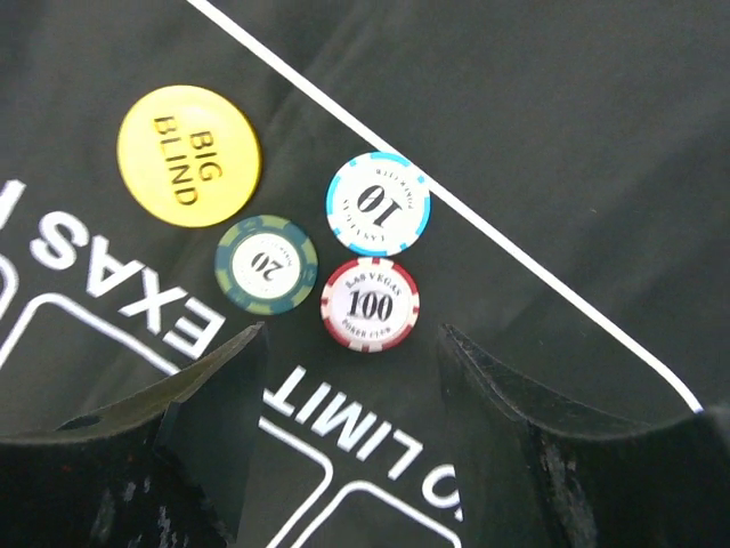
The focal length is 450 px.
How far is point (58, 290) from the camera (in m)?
0.180
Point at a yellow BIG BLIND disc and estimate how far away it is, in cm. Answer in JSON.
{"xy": [188, 151], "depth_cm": 16.4}
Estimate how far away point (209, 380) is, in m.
0.097
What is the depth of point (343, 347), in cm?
19.0
